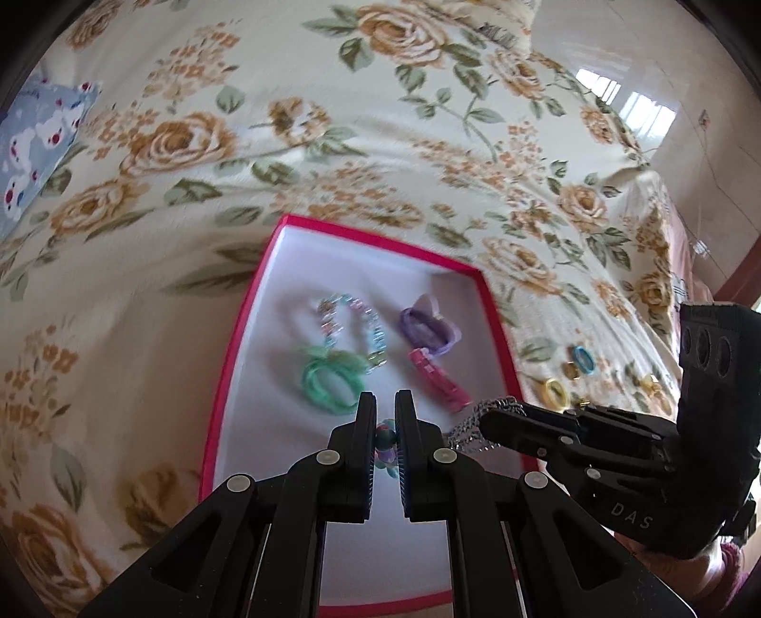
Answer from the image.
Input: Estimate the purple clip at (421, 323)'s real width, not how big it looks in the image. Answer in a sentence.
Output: I'd say 4.7 cm.
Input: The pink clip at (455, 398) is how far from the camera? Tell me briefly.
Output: Maybe 20.9 cm.
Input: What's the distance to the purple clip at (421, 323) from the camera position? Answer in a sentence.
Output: The depth is 24.5 cm.
